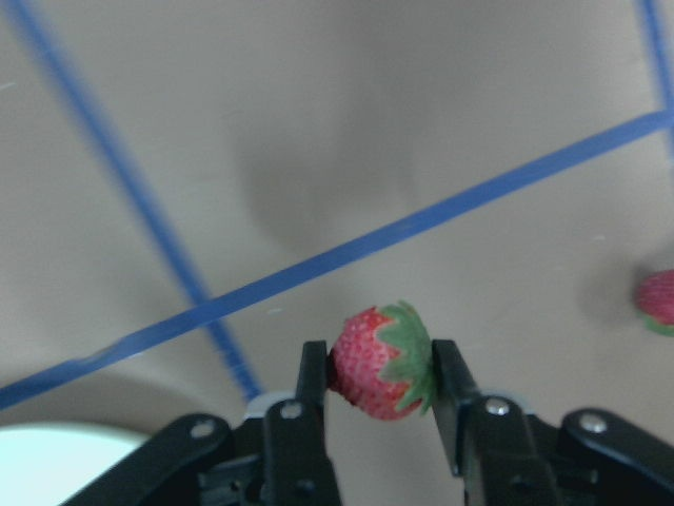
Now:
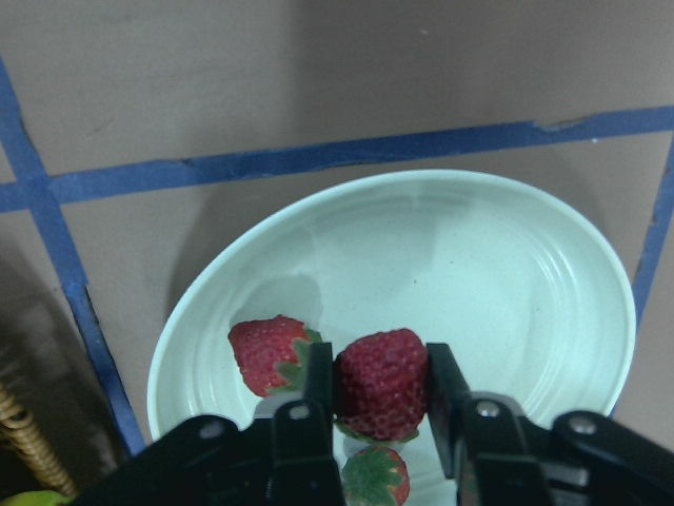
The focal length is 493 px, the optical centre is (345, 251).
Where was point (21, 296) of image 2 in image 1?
out of view
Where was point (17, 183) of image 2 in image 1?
out of view
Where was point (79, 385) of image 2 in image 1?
out of view
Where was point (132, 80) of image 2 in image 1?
out of view
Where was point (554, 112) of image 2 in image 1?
[211, 292]
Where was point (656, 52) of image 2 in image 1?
[271, 232]
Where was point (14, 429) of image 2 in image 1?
out of view
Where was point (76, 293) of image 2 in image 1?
out of view
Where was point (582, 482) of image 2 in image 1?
on the gripper
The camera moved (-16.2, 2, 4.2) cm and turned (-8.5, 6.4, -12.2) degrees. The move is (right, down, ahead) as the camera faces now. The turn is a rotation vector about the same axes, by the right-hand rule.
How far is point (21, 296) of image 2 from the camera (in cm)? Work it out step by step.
In image 1: out of view, so can't triangulate
Depth by eye ≈ 18.1 cm
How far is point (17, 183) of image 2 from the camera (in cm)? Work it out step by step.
In image 1: out of view, so can't triangulate
Depth by eye ≈ 16.2 cm
